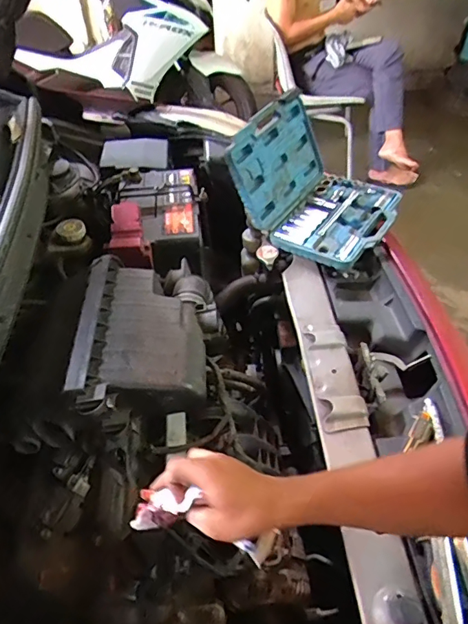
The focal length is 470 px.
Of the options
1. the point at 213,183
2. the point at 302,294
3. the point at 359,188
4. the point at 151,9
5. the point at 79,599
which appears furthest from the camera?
the point at 151,9

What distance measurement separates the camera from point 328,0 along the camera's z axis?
178.9cm

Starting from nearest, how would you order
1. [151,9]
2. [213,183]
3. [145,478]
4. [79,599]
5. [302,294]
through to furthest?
[79,599]
[145,478]
[302,294]
[213,183]
[151,9]

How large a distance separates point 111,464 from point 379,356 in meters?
0.435

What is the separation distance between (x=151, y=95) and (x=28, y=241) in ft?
5.043

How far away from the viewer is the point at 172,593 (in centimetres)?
62.3

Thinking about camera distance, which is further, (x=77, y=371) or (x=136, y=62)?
(x=136, y=62)

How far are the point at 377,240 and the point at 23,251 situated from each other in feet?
1.995

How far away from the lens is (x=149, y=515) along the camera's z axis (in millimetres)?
505

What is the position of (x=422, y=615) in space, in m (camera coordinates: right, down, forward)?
(0.198, 0.319, 0.491)

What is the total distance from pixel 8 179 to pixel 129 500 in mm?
535

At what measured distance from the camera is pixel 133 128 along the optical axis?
3.804 ft

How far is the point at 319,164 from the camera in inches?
38.98

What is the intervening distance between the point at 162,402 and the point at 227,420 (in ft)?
0.383

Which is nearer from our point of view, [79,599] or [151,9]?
[79,599]

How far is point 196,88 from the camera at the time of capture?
6.647 feet

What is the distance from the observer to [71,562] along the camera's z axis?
1.869 feet

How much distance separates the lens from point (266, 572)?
62.4 centimetres

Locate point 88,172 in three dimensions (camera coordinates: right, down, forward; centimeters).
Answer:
(-33.5, -32.3, 107.6)

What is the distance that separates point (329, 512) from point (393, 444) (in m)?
0.225

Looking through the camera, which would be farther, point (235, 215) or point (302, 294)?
point (235, 215)

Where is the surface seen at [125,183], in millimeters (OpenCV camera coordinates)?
(-226, -270, 976)

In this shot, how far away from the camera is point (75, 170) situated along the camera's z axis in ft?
3.471
